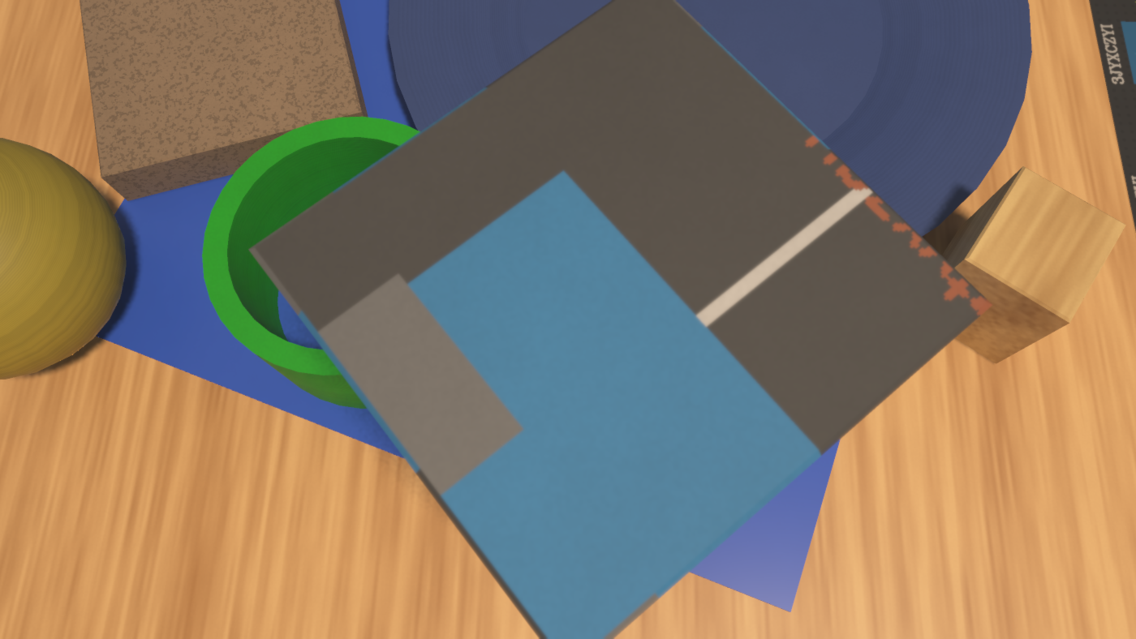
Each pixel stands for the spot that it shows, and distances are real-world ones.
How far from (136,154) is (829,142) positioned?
0.877 feet

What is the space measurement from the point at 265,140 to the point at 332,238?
0.233 meters

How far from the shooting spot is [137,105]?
318mm

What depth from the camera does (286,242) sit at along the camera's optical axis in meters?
0.108

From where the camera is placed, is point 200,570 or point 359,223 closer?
point 359,223

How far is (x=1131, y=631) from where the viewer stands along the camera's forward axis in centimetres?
27.6

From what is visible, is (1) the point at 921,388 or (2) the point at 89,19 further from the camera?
(2) the point at 89,19

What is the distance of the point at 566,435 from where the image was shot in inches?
3.92

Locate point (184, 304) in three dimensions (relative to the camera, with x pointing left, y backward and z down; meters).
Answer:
(0.146, -0.314, -0.006)

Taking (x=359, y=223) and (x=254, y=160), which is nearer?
(x=359, y=223)

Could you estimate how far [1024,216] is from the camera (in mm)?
270

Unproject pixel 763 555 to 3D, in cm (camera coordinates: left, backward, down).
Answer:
(-6.7, -28.3, 8.1)

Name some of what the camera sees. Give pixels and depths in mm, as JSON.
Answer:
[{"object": "box", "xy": [614, 309], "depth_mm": 105}]

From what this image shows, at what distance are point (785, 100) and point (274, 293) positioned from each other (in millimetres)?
216

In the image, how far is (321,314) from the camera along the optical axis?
105 millimetres

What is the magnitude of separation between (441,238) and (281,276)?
0.83 inches

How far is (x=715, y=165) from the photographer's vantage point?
111 millimetres

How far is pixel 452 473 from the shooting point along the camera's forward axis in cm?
9.8
